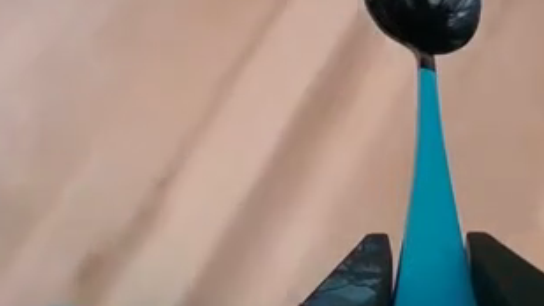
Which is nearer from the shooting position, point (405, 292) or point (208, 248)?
point (405, 292)

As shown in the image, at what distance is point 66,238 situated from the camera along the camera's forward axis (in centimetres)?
33.5

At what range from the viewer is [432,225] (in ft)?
0.323

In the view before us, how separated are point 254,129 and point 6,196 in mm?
146

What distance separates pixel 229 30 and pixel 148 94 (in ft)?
0.201

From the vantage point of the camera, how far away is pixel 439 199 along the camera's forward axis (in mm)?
103

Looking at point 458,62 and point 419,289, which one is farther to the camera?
point 458,62

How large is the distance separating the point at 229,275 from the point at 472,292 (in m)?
0.236

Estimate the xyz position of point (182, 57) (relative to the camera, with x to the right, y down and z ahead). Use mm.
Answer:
(-52, -57, 356)

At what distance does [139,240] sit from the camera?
32.5 centimetres

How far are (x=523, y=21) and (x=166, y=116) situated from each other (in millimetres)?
217

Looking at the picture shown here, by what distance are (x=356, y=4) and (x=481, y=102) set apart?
0.318ft

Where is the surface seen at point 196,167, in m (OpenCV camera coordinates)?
(-0.041, 0.009, 0.332)

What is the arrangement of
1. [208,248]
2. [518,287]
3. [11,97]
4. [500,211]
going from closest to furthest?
[518,287] < [500,211] < [208,248] < [11,97]

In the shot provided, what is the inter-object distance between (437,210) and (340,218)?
20.7 centimetres

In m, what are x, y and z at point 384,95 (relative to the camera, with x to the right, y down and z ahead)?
(0.065, -0.033, 0.322)

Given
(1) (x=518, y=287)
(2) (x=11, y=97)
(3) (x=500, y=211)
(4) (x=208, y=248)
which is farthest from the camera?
(2) (x=11, y=97)

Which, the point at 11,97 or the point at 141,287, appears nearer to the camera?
the point at 141,287

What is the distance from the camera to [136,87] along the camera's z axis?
0.355 metres

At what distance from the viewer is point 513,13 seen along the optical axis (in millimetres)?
321

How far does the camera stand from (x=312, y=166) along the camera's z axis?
0.318 m

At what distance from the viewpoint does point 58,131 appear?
35.7cm

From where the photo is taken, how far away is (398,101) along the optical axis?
320mm
